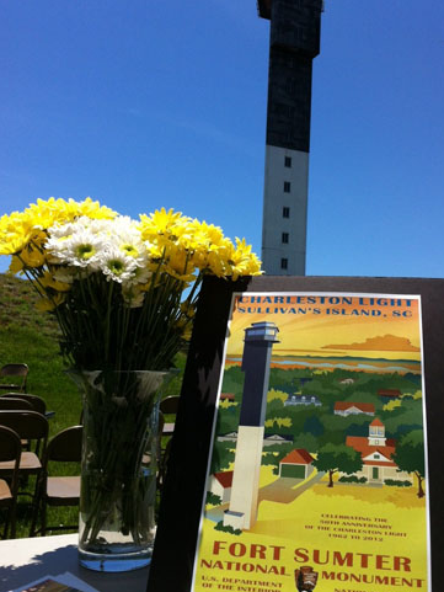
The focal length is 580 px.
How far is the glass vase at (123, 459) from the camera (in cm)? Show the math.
Edges: (124, 371), (122, 572)
Actual size ≈ 38.5 cm
Size in pixels = √((124 − 122)² + (572 − 371)²) = 201 px
Distance = focal length × actual size ÷ size in pixels = 580 × 38.5 ÷ 201 = 111.1 cm
